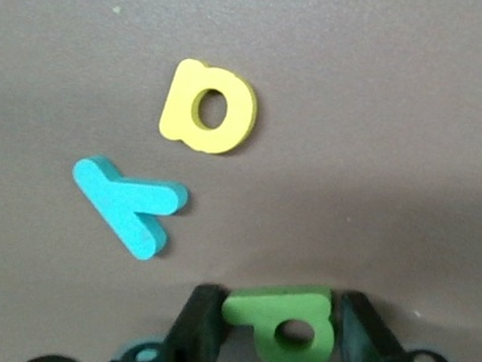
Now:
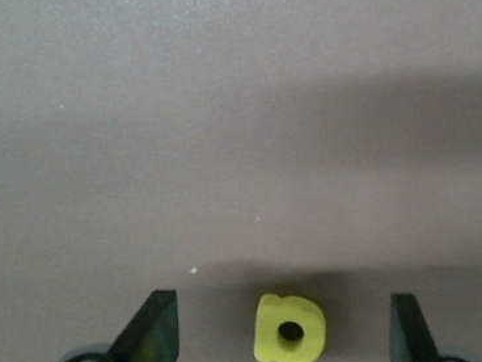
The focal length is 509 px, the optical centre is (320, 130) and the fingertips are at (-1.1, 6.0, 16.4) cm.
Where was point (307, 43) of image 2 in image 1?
out of view
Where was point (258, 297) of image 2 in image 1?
[178, 60]
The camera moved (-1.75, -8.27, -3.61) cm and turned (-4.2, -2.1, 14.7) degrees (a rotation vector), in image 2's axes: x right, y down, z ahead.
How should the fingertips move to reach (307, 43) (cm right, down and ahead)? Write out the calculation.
Same point in image 1: out of view, so can't triangulate
Depth by eye: about 17.1 cm
Right of the camera = (x - centre x) * depth / focal length = (307 - 320) * 17.1 / 509 = -0.4 cm
Down from the camera = (y - centre y) * depth / focal length = (43 - 130) * 17.1 / 509 = -2.9 cm
Offset = (right, down, depth) - fingertips = (-0.4, -2.9, 17.1) - (-1.1, 6.0, 16.4) = (0.7, -8.9, 0.7) cm
Between the fingers? no
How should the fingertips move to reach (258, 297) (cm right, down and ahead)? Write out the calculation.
Same point in image 1: (178, 60)
Lens distortion: small
Corrected for the turn = (178, 60) rotated by (4.2, 2.1, -14.7) degrees = (179, 59)
Disparity in y = 59 - 297 = -238 px
Pixels from centre = 59 - 130 = -71 px
Depth = (focal length * move down - pixels from centre * move ahead) / disparity = (509 * (-8.27) - (-71) * (-3.61)) / (-238) = (-4209.43 - 256.31) / (-238) = -4465.74 / (-238) = 18.8 cm
Right of the camera = (x - centre x) * depth / focal length = (258 - 320) * 18.8 / 509 = -2.3 cm
Down from the camera = (y - centre y) * depth / focal length = (297 - 130) * 18.8 / 509 = 6.2 cm
Offset = (right, down, depth) - fingertips = (-2.3, 6.2, 18.8) - (-1.1, 6.0, 16.4) = (-1.2, 0.2, 2.4) cm
Between the fingers? no
